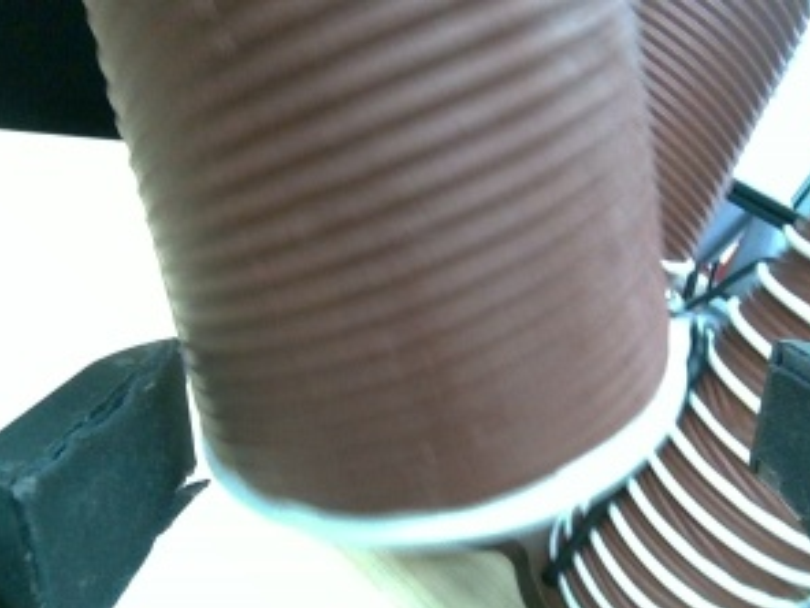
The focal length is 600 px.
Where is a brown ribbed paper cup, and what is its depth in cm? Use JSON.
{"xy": [392, 275], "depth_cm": 5.7}
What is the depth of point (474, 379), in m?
0.062
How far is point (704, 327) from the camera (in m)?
0.217
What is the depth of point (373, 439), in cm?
6.5
